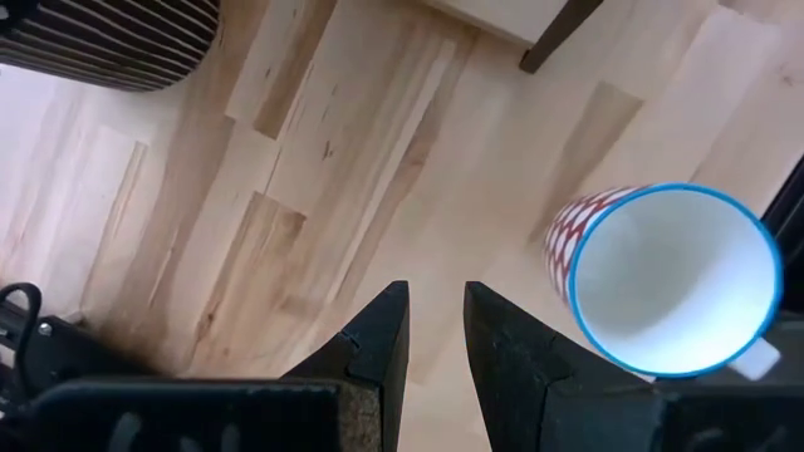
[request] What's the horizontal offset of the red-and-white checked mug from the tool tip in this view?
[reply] Right by 5.5 inches
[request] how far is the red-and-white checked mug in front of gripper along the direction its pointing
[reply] Roughly 3.6 inches
